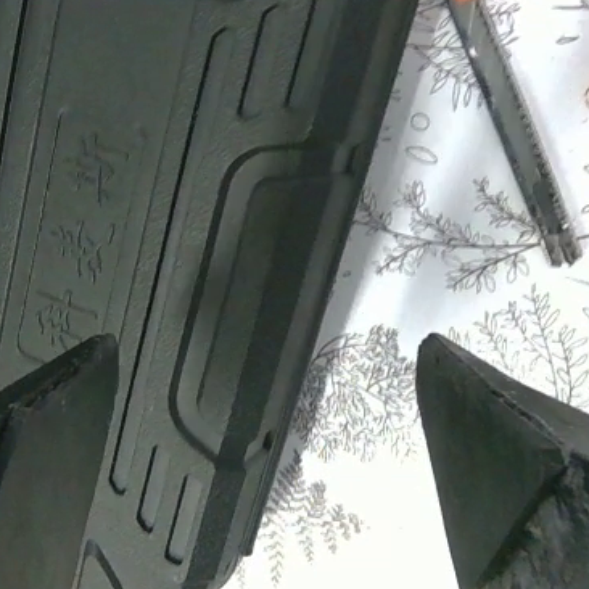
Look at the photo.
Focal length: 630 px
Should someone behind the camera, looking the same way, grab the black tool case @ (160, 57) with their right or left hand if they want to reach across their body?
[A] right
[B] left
A
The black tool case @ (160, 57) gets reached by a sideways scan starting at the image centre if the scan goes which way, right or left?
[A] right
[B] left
B
